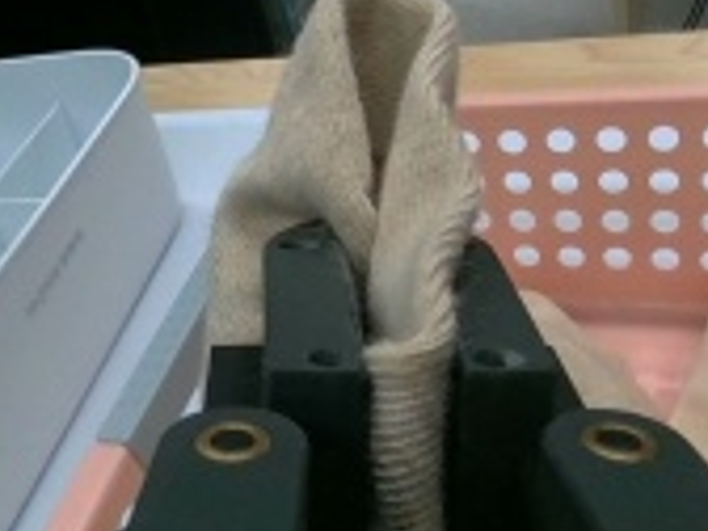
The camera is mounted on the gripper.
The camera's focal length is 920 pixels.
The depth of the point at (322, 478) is 80 mm.
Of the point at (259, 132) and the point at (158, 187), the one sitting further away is the point at (259, 132).
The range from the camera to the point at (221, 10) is 1578 mm.
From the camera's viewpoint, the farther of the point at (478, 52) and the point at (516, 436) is the point at (478, 52).
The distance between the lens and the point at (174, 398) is 233 mm.
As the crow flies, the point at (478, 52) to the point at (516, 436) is 450 mm.
